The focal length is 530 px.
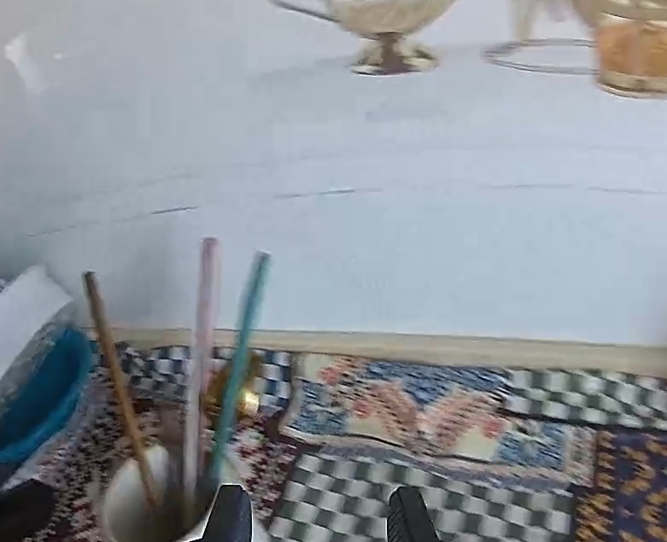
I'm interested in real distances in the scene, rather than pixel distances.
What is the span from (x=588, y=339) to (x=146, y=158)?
36.6 centimetres

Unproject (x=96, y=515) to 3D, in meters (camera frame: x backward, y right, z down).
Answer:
(-0.372, -0.198, 0.197)

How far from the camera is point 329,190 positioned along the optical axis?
0.366m

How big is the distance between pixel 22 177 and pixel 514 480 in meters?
0.496

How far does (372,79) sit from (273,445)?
0.282 meters

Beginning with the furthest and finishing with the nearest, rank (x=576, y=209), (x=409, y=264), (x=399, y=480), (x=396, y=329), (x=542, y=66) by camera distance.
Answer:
(x=396, y=329) > (x=409, y=264) > (x=399, y=480) > (x=576, y=209) > (x=542, y=66)

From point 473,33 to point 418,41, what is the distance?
33mm

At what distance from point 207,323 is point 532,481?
0.792ft

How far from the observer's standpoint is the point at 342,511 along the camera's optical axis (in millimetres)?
339

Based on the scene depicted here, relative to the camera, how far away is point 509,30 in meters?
0.266

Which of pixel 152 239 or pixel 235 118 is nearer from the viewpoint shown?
pixel 235 118

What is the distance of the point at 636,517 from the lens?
28.0cm

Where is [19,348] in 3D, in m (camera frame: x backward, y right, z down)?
(-0.369, -0.253, 0.053)

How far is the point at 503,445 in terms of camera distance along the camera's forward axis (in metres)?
0.356

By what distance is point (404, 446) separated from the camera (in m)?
0.375

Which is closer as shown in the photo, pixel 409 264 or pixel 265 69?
pixel 265 69

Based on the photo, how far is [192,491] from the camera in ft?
0.957

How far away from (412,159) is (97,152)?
9.93 inches

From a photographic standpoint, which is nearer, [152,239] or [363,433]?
[363,433]

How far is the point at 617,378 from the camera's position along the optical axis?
0.353 meters

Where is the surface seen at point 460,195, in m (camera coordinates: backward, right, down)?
(-0.338, 0.083, -0.051)

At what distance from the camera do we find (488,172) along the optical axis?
12.69 inches

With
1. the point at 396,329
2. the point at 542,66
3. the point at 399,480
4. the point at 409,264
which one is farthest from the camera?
the point at 396,329
